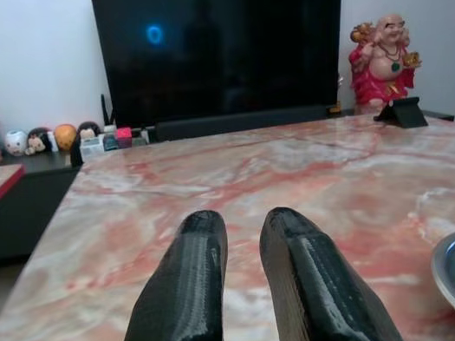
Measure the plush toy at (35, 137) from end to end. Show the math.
Physical size ≈ 10.8 cm
Edges: (34, 129), (39, 152)
Size in pixels = √((39 - 34)² + (152 - 129)²) = 24 px
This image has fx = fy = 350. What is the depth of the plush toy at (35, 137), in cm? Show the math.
Distance from the camera = focal length × physical size / size in pixels = 350 × 10.8 / 24 = 157.5 cm
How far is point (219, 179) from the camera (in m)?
0.61
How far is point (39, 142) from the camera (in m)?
1.54
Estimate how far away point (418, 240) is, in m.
0.38
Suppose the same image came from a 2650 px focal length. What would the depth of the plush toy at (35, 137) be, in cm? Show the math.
Distance from the camera = focal length × physical size / size in pixels = 2650 × 10.8 / 24 = 1192.5 cm
